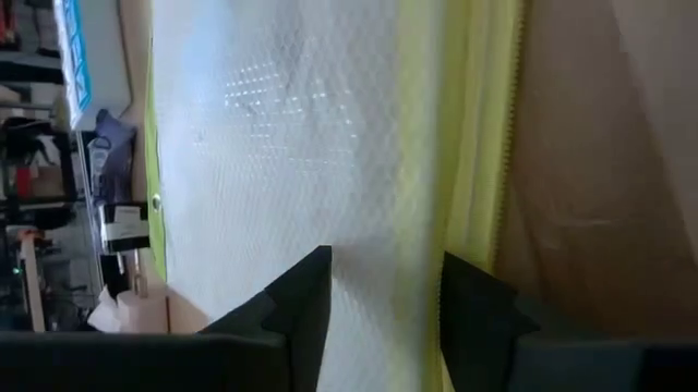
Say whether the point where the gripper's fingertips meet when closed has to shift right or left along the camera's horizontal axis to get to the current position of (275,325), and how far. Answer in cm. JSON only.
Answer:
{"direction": "left", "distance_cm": 2.3}

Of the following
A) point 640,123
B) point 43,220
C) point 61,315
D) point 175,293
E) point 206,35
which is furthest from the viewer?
point 43,220

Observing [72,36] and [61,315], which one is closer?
[72,36]

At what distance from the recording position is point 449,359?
0.083m

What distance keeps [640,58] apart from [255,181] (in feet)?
0.432

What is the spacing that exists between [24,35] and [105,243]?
3.567 metres

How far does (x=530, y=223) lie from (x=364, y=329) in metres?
0.060

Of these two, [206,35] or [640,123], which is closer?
[640,123]

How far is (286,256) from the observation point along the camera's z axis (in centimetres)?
14.3

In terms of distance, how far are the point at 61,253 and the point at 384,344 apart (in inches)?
135.51

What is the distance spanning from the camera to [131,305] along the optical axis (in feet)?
0.852

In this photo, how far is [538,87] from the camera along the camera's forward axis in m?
0.084

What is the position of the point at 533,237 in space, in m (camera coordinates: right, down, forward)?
(0.045, 0.010, 0.088)

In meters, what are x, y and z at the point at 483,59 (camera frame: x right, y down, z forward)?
(0.033, -0.035, 0.089)

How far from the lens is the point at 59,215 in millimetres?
3361

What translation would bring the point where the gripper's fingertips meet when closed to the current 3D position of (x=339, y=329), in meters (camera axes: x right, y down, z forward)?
(-0.014, 0.026, 0.012)

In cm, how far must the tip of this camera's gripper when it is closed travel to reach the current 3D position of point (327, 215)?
2.6

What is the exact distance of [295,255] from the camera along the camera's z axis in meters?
0.138

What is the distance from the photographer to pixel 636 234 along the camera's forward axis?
2.89 inches

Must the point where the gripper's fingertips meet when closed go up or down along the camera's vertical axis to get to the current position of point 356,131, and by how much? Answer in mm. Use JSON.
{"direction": "up", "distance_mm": 40}

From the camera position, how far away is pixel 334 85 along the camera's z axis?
115mm

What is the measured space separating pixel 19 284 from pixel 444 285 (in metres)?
3.403

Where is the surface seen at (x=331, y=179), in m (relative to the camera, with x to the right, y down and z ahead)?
(-0.007, -0.007, 0.119)

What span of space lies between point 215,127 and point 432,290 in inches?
5.32

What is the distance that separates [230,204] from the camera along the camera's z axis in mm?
172

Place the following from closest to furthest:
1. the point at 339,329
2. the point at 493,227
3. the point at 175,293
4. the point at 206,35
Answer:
the point at 493,227 → the point at 339,329 → the point at 206,35 → the point at 175,293
